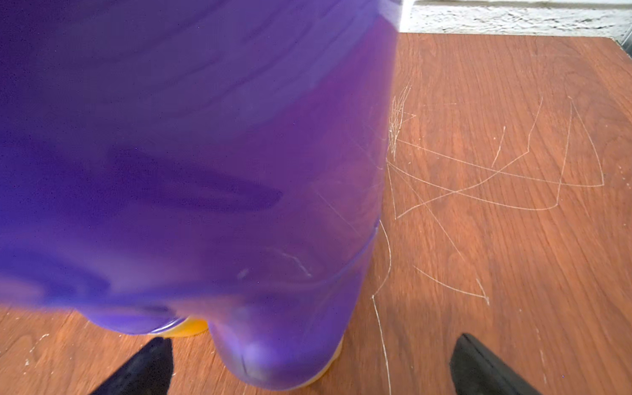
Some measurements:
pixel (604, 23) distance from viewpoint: 13.1 inches
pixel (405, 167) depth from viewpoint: 8.7 inches
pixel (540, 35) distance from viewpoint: 13.9 inches
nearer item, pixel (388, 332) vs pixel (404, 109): pixel (388, 332)
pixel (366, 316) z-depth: 6.4 inches
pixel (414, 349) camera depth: 6.0 inches
